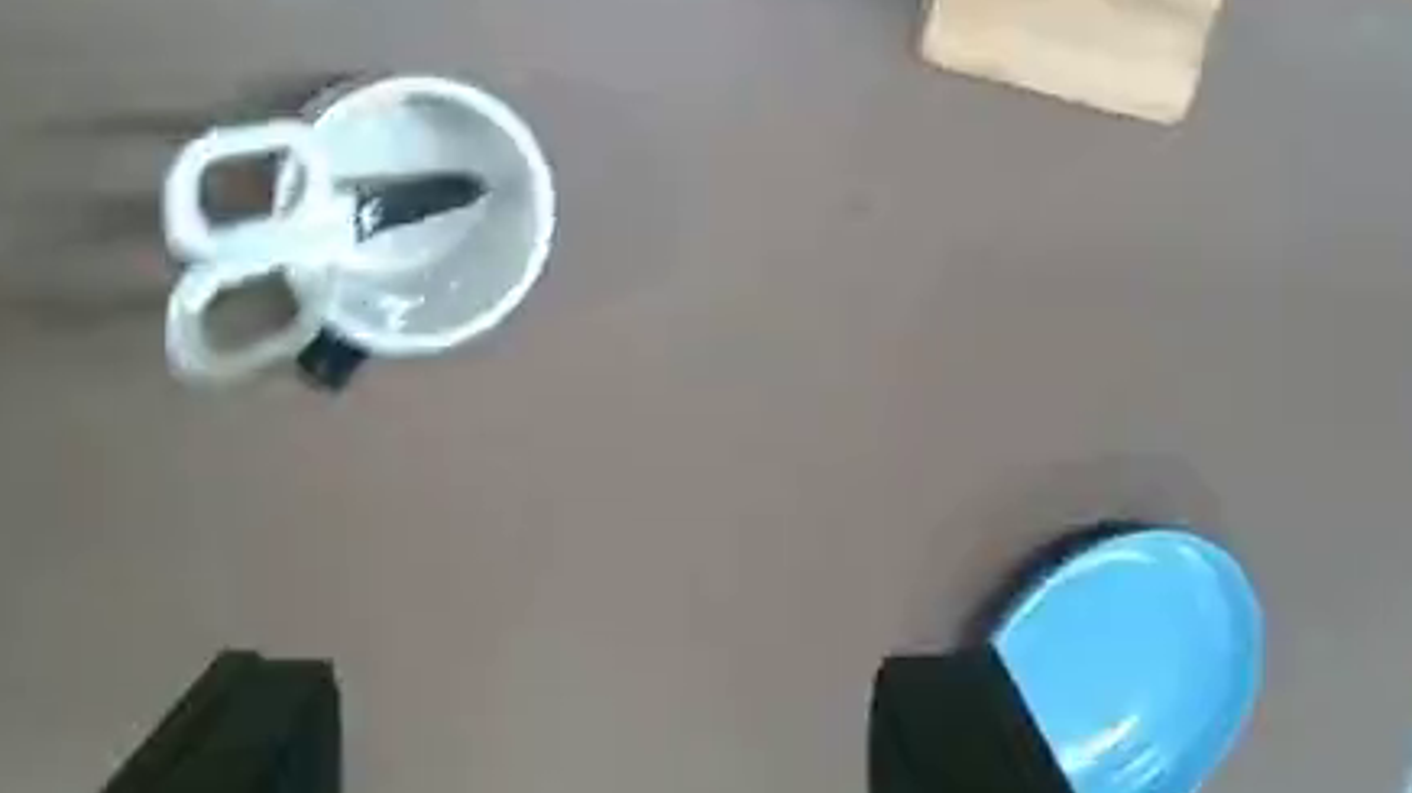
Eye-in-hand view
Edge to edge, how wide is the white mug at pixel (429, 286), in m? 0.093 meters
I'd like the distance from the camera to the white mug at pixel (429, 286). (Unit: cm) 48.6 centimeters
